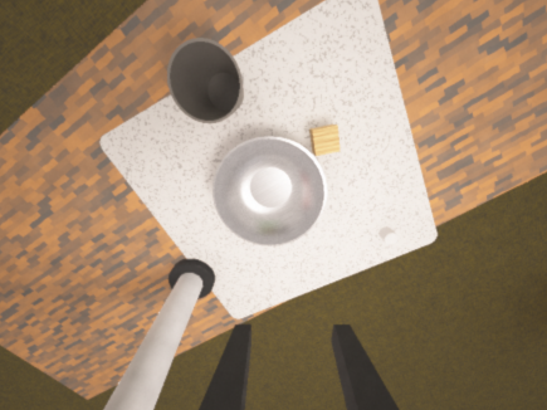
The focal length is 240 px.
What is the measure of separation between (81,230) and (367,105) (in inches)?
21.85

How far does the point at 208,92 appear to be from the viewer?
1.220 feet

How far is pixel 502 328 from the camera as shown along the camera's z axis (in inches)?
60.72

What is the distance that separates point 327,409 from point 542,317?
5.552 feet

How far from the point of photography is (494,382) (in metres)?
1.74

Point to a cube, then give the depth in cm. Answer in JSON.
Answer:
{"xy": [325, 140], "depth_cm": 36.0}

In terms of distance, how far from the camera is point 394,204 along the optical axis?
43.3 centimetres

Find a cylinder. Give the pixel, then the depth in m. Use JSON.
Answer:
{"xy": [387, 235], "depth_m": 0.423}

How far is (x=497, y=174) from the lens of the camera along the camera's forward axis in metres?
0.41

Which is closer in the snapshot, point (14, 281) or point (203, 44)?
point (203, 44)

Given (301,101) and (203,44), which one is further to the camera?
(301,101)

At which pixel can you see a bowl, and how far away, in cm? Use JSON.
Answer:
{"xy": [269, 191], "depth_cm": 42.3}

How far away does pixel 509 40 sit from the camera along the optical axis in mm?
349

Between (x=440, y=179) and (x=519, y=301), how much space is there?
1.79 m

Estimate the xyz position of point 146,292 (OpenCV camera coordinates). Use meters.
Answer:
(-0.272, 0.190, 0.509)

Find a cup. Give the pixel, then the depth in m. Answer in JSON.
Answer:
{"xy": [205, 81], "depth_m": 0.354}

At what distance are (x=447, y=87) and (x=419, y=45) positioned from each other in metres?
0.08

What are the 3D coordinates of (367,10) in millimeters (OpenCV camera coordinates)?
(129, -262, 339)

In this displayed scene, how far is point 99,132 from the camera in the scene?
399 mm

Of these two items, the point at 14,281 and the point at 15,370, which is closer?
the point at 14,281

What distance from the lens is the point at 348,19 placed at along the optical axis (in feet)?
1.12
